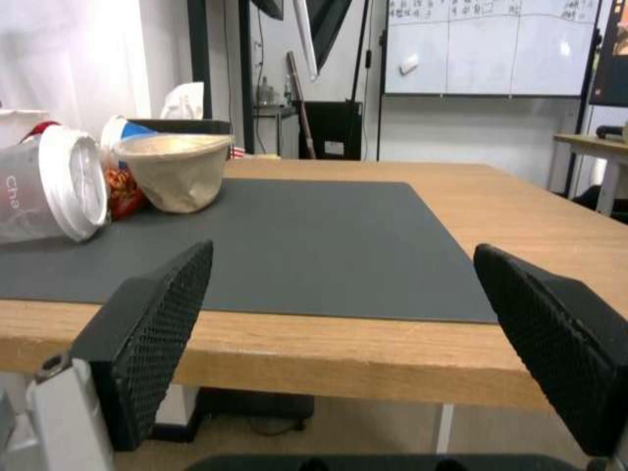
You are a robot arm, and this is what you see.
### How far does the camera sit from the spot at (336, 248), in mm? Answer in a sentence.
The range from the camera to the spot at (336, 248) is 319mm.

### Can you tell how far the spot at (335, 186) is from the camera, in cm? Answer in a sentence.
The spot at (335, 186) sits 55.7cm from the camera.

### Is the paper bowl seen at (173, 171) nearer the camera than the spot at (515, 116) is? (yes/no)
Yes.

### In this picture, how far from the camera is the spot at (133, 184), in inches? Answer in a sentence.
In this image, the depth of the spot at (133, 184) is roughly 16.7in.

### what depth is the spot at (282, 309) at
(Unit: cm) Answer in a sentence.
Looking through the camera, the spot at (282, 309) is about 22.4cm away.

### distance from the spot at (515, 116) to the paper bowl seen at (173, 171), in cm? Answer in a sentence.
The paper bowl seen at (173, 171) lies at a distance from the spot at (515, 116) of about 314.2cm.

